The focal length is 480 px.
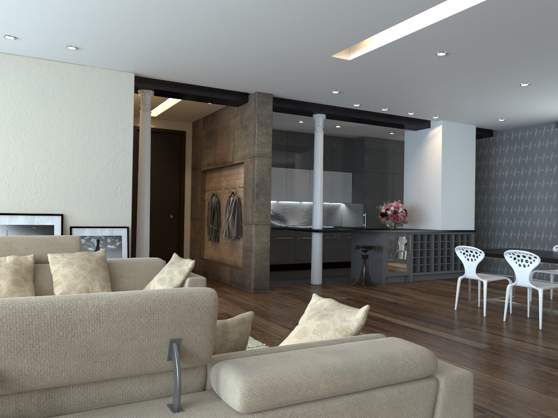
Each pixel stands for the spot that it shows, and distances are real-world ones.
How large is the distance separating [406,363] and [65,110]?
5487 millimetres

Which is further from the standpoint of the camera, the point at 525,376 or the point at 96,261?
the point at 96,261

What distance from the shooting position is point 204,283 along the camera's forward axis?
4454 mm

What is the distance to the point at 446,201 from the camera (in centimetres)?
911

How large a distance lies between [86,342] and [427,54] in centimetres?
504

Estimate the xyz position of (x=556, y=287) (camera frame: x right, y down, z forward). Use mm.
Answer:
(3056, 861, 5319)

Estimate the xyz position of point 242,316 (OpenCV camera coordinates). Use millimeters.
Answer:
(-134, 397, 1783)

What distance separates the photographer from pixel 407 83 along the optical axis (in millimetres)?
6558

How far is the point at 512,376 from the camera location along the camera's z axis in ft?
11.9

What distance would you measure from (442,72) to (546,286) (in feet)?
9.22

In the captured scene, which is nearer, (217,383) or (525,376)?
(217,383)

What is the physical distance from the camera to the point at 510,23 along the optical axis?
4.50 metres

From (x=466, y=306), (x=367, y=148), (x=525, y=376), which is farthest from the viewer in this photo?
(x=367, y=148)

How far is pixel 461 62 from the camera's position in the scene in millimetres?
5662

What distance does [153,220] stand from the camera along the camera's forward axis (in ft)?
31.0

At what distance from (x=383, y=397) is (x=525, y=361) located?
2.96 metres

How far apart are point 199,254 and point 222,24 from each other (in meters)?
5.40

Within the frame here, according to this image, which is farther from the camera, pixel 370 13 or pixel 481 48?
pixel 481 48

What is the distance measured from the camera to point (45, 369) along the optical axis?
132 centimetres

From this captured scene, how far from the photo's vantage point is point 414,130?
967cm

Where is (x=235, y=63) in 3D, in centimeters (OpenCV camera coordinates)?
(-53, -176, 584)

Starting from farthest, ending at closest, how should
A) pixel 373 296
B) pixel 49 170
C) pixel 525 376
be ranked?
pixel 373 296
pixel 49 170
pixel 525 376

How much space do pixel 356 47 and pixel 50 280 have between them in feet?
13.2
